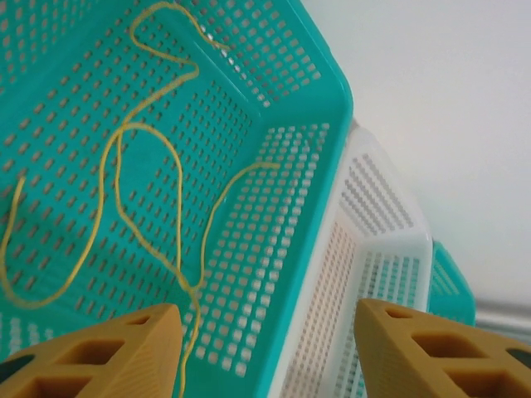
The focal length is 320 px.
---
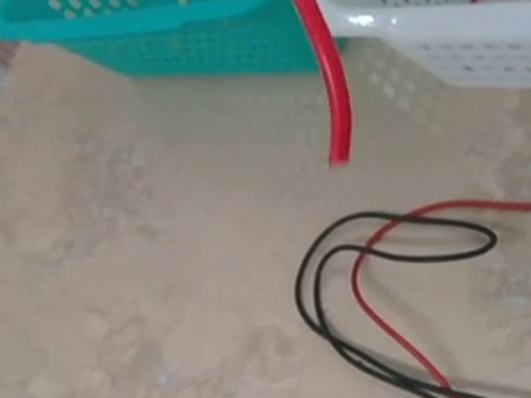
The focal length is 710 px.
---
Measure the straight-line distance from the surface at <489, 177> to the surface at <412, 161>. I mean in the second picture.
4.3 centimeters
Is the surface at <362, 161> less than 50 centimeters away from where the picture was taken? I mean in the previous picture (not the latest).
yes
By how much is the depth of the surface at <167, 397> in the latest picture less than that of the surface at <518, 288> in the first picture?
30.6 centimeters
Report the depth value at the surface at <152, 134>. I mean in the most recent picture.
51.2 centimeters
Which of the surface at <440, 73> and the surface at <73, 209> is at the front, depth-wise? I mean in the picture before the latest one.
the surface at <73, 209>
